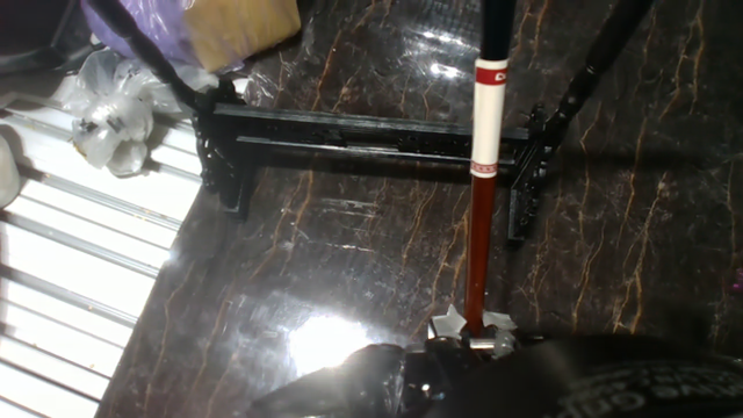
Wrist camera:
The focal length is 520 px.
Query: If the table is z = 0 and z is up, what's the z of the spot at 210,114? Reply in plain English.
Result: Its height is 11.9 centimeters.
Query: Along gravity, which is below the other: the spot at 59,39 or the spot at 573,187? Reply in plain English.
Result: The spot at 573,187 is lower.
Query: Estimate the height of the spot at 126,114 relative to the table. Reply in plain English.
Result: It's 5.4 centimeters up.
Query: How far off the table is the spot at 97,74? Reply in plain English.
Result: Its height is 3.9 centimeters.
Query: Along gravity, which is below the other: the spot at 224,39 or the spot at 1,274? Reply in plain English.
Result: It's the spot at 1,274.
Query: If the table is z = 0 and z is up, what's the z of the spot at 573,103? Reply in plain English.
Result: It's 17.8 centimeters up.
